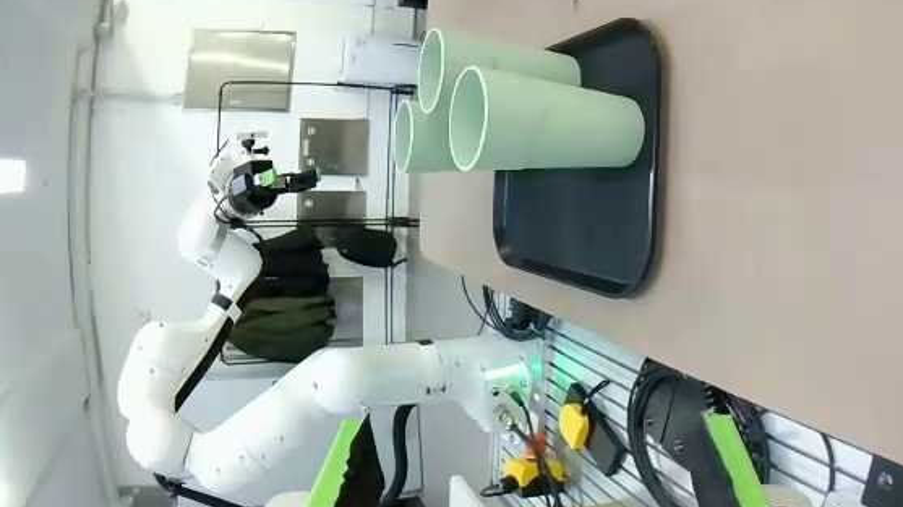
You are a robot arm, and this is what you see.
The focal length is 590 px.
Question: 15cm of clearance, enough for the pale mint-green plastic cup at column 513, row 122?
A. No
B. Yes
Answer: B. Yes

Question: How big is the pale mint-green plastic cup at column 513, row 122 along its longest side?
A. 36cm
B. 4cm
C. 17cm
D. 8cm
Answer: C. 17cm

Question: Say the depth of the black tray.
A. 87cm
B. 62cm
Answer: B. 62cm

